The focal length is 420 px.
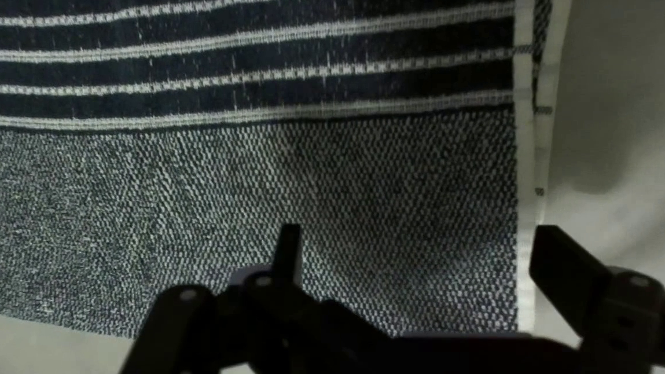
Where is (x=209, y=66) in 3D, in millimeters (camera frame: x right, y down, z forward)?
(-66, -65, 230)

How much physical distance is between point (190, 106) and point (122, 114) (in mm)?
44

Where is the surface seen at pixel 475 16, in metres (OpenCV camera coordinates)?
(0.065, -0.077, 0.192)

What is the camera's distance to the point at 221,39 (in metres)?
0.224

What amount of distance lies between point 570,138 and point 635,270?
73mm

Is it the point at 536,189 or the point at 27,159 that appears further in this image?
the point at 27,159

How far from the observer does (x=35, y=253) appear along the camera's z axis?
0.922 ft

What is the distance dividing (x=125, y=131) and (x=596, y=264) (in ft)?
0.787

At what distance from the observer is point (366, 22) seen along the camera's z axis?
0.674 feet

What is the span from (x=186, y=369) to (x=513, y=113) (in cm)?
17.0

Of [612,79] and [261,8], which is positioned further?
[261,8]

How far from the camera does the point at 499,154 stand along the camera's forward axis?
0.650 ft

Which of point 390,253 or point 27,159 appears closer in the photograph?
point 390,253

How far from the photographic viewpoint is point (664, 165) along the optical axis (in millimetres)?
193

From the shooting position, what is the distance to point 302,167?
22.4 centimetres

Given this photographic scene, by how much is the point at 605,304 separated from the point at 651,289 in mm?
25

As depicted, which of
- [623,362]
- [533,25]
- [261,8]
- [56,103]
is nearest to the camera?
[623,362]

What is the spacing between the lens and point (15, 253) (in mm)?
284

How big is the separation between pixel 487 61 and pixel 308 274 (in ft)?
0.464

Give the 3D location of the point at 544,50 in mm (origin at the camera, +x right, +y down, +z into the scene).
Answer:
(96, -62, 190)

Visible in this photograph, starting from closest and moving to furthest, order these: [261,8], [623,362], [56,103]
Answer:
1. [623,362]
2. [261,8]
3. [56,103]

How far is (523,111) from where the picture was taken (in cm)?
19.1

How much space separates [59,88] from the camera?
0.837 feet
